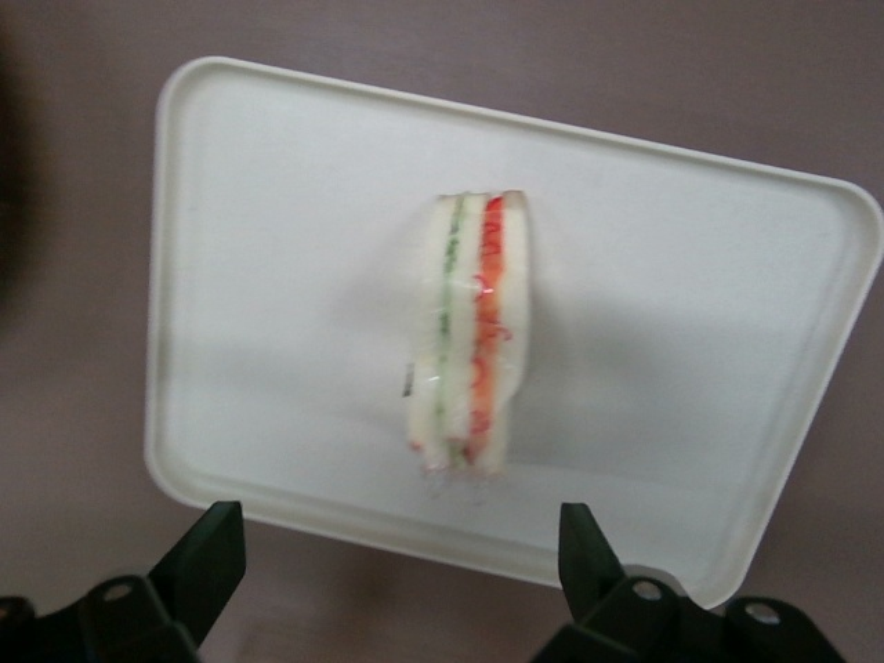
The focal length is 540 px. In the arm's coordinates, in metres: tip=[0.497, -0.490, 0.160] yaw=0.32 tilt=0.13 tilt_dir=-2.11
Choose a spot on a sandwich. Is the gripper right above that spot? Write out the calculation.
Sandwich: pixel (470, 332)
Going straight down, the gripper lands at: (436, 404)
Gap right in the image ≈ 0.016 m
Gap up in the image ≈ 0.035 m
Image right, in the arm's axes = (cos(yaw), sin(yaw)) = (cos(0.32), sin(0.32)) = (0.949, 0.315)
Image up, in the arm's axes = (-sin(yaw), cos(yaw)) = (-0.315, 0.949)
Move = gap right × image right + gap up × image up = 0.016 × (0.949, 0.315) + 0.035 × (-0.315, 0.949) = (0.004, 0.038) m
New position = tip + move = (0.497, -0.490) + (0.004, 0.038) = (0.501, -0.452) m
Distance to move = √(0.004² + 0.038²) = 0.038 m
Lined up (within 0.02 m)? 0.038 ≥ 0.02, so no
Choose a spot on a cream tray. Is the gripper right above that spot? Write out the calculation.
Cream tray: pixel (278, 278)
Going straight down, the gripper lands at: (436, 404)
Gap right in the image ≈ -0.098 m
Gap up in the image ≈ 0.049 m
Image right, in the arm's axes = (cos(yaw), sin(yaw)) = (cos(0.32), sin(0.32)) = (0.949, 0.315)
Image up, in the arm's axes = (-sin(yaw), cos(yaw)) = (-0.315, 0.949)
Move = gap right × image right + gap up × image up = -0.098 × (0.949, 0.315) + 0.049 × (-0.315, 0.949) = (-0.108, 0.016) m
New position = tip + move = (0.497, -0.490) + (-0.108, 0.016) = (0.389, -0.474) m
Distance to move = √((-0.108)² + 0.016²) = 0.109 m
Lined up (within 0.02 m)? 0.109 ≥ 0.02, so no
